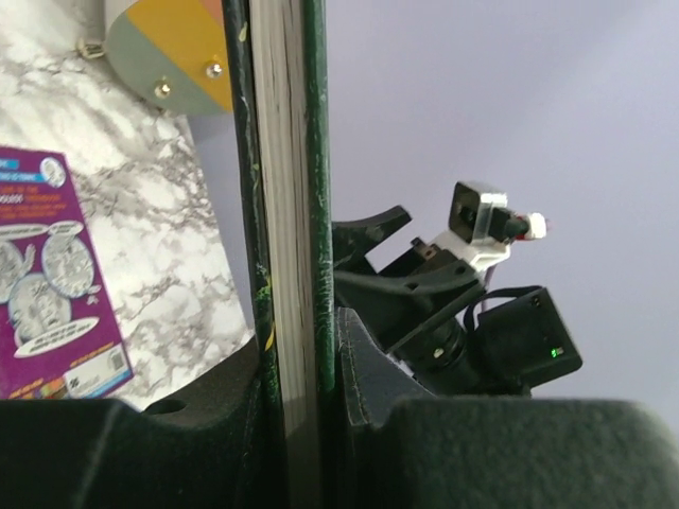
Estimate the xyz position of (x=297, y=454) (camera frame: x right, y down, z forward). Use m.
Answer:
(-0.009, 0.042, 0.096)

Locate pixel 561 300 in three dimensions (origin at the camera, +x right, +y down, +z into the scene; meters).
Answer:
(0.341, 0.071, 0.705)

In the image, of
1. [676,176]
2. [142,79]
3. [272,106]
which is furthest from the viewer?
[676,176]

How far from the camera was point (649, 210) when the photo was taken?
65.9 cm

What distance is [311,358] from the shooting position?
9.1 cm

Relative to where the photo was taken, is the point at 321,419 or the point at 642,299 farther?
the point at 642,299

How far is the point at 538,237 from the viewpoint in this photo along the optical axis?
332 mm

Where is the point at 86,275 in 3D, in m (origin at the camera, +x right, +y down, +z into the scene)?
(-0.204, 0.017, 0.366)

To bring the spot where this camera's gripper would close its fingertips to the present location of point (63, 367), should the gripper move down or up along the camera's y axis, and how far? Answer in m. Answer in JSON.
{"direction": "down", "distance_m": 0.060}

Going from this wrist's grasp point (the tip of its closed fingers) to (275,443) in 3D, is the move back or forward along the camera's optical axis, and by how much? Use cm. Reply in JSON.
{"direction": "back", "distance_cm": 6.0}

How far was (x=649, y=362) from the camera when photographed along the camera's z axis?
69.2 cm

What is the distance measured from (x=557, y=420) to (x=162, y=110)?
754 mm

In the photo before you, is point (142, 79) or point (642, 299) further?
point (642, 299)

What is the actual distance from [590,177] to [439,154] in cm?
22.0

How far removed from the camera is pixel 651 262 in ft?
2.196

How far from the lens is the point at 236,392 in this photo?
0.080 metres

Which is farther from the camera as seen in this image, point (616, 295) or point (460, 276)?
point (616, 295)

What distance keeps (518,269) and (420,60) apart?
0.359 meters

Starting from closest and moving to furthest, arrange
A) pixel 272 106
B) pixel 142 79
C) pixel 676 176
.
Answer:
1. pixel 272 106
2. pixel 142 79
3. pixel 676 176

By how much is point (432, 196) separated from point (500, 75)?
0.203m

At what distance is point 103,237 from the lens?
51.9cm

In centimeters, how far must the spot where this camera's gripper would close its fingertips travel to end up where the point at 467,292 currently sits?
16.0

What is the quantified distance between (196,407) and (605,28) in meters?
0.771

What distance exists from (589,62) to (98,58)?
26.21 inches

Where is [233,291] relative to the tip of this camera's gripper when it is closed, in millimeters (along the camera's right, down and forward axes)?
(-171, 42, 632)

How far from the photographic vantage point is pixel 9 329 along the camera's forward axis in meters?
0.286

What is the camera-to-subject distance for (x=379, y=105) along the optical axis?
0.742m
